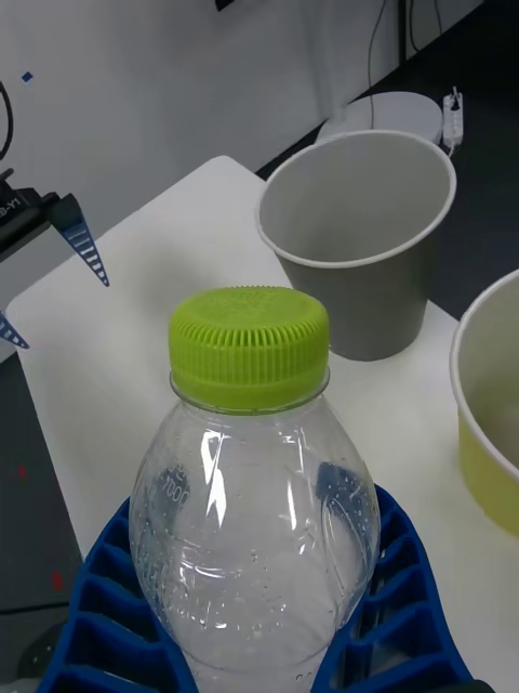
[request] At what distance from the camera does point (478, 79) appear?
[reply] 201 centimeters
[request] Checking: how far is point (17, 602) from my camera right now?
[reply] 132 centimeters
[request] please estimate depth for point (27, 423)
[reply] 170 centimeters
[request] Tell me how far into the scene point (84, 348) sits, measured from the camera.
[reply] 78 centimeters
[request] Find the distance between point (388, 5) and the camera.
[reply] 199 centimeters
[request] How far is point (388, 5) from point (203, 134)?
[reply] 110 centimeters
[request] For this photo, is point (90, 468) or point (203, 134) closer to the camera?
[reply] Point (90, 468)
